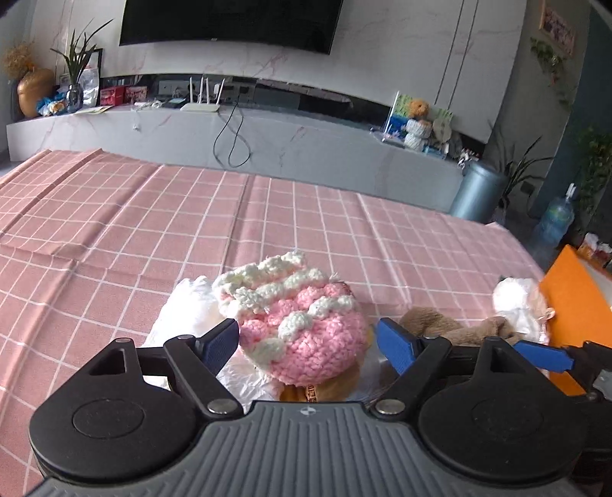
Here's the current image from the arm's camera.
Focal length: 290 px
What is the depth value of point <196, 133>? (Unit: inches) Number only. 50.0
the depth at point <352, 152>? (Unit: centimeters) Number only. 138.2
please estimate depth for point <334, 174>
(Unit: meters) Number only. 1.454
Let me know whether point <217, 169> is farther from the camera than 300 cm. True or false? false
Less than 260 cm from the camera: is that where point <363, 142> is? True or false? true
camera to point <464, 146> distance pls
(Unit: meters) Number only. 1.577
